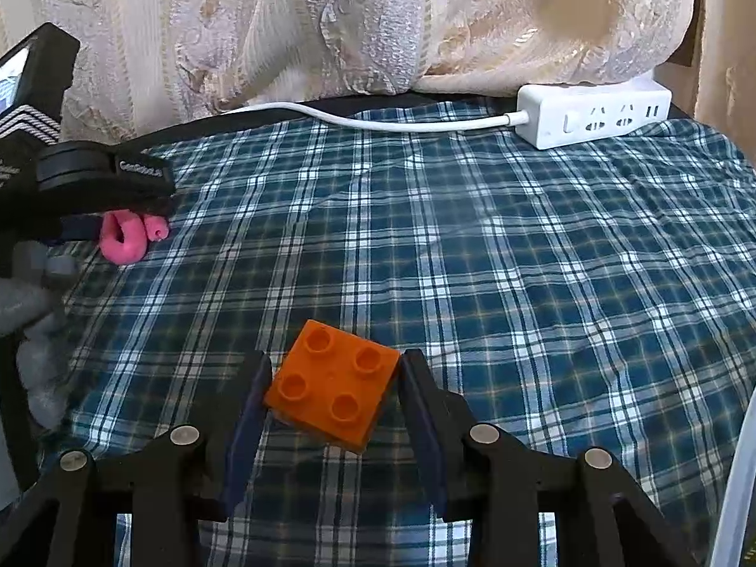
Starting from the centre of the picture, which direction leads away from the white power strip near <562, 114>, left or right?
left
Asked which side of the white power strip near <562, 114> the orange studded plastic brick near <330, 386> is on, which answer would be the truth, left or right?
left
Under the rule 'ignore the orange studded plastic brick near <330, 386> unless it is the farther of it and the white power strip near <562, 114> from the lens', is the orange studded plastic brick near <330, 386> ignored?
yes
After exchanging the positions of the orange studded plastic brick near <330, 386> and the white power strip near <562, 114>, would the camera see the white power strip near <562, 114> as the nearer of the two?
yes
